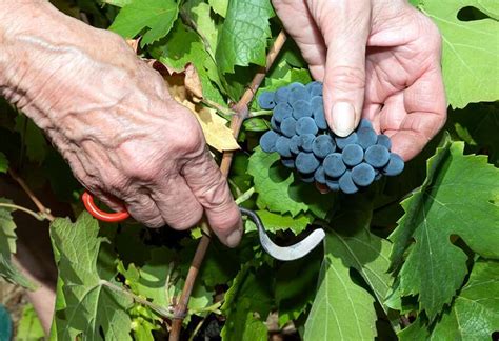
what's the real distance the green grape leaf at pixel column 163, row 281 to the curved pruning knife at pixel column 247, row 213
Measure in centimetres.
13.4 cm
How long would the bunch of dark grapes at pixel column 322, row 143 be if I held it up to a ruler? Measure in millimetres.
90 mm
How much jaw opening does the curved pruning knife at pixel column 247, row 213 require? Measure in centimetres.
2.8 cm
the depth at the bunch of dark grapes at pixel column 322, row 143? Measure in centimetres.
71.3 cm
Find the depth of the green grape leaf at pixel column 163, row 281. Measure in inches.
34.8 in
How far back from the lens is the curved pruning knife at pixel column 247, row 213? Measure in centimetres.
77.8 cm
